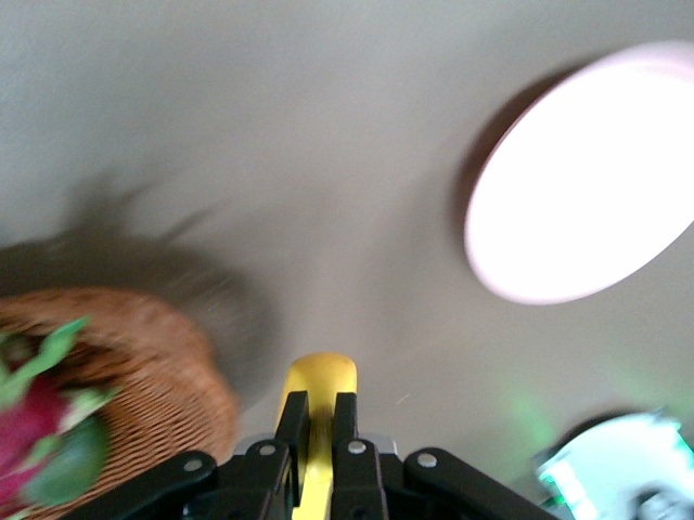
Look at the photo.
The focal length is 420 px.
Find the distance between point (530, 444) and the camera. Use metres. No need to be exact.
0.57 metres from the camera.
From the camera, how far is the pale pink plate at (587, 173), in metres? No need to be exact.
Its depth is about 0.32 metres.
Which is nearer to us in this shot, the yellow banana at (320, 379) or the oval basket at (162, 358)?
The yellow banana is in front.
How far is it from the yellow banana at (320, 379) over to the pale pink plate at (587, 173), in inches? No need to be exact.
approx 10 inches
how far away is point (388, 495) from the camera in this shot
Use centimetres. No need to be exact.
The depth is 11 centimetres.
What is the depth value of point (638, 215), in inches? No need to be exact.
About 14 inches from the camera.
